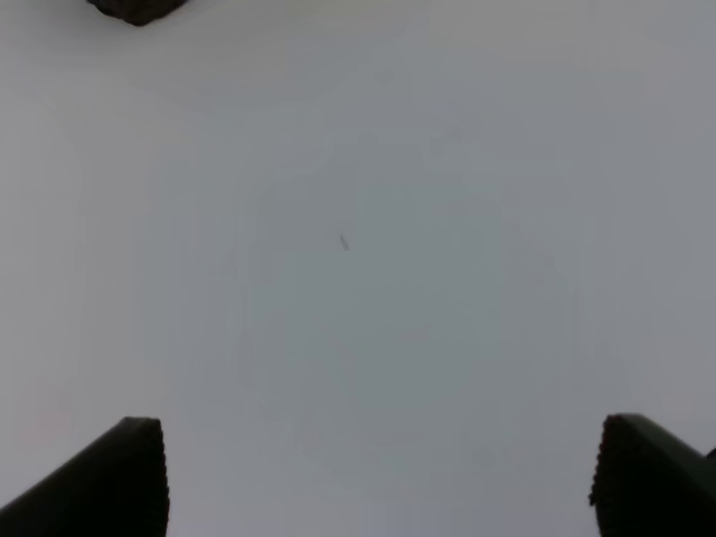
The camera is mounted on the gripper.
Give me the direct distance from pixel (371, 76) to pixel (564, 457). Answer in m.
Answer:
0.241m
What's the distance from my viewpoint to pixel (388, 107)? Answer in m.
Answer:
0.399m
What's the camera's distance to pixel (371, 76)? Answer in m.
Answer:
0.403m
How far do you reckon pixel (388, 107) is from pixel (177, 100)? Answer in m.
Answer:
0.130m
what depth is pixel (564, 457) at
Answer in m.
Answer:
0.364m
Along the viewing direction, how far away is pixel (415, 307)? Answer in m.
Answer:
0.382m
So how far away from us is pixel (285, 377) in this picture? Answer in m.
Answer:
0.385m
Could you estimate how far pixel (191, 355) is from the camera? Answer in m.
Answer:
0.393m
